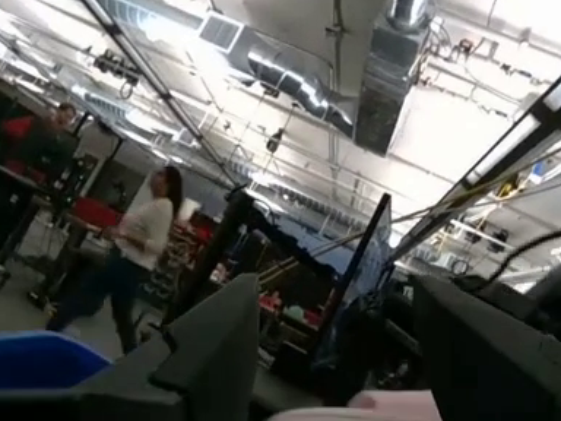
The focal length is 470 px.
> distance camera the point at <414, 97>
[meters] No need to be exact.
3.3m
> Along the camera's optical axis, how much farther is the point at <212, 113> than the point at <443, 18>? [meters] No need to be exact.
2.6m
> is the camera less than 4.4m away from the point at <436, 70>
yes
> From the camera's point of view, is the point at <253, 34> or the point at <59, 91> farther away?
the point at <59, 91>
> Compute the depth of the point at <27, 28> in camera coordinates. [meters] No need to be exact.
5.1m
